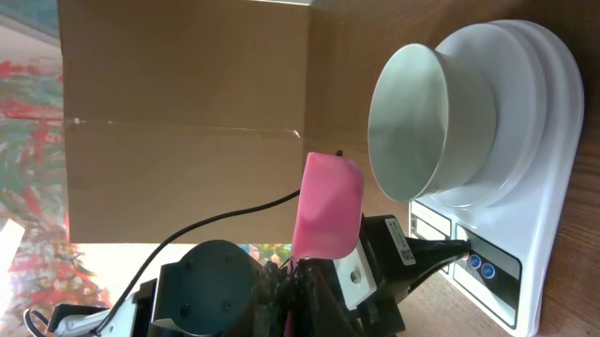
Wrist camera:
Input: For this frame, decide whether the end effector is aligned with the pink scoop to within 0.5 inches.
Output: No.
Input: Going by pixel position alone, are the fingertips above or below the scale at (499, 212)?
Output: Below.
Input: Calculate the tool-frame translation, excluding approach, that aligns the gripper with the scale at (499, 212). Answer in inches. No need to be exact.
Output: Right by 6 inches and down by 2 inches.
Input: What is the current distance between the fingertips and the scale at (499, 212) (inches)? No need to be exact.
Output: 7 inches.
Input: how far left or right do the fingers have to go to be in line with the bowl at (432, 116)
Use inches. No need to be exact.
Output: Right by 5 inches.
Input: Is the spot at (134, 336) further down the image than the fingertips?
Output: Yes.
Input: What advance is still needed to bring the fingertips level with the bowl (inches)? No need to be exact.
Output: 7 inches.
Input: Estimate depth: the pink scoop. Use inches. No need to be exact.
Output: 4 inches.
